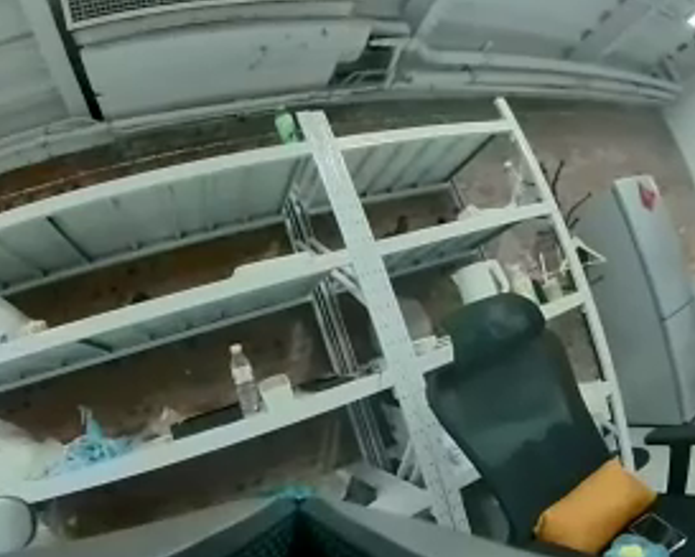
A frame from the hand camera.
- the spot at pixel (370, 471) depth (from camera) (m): 1.46
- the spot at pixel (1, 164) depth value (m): 1.47
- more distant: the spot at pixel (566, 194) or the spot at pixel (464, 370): spot at pixel (566, 194)
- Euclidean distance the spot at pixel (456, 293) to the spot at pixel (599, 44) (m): 2.51
